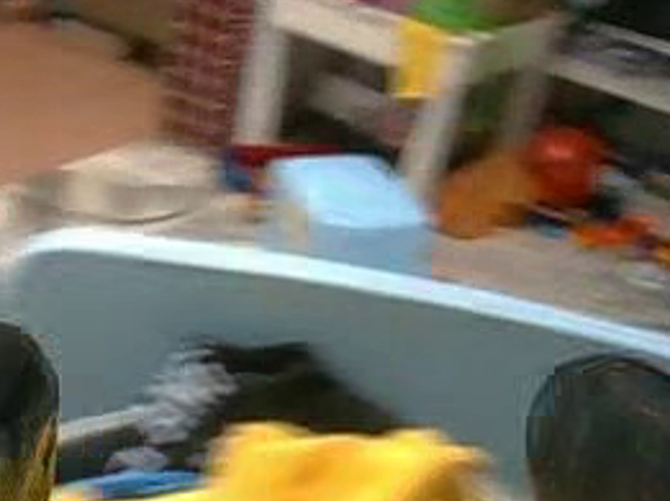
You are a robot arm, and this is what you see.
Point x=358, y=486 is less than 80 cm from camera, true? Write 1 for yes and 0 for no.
1
